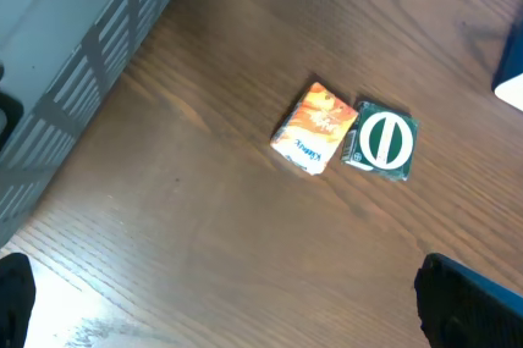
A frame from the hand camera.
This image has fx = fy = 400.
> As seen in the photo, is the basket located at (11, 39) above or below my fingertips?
above
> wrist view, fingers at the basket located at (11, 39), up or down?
up
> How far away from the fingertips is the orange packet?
approximately 29.2 centimetres
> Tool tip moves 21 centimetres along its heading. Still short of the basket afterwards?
no
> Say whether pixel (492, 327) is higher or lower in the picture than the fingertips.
lower
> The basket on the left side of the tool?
yes
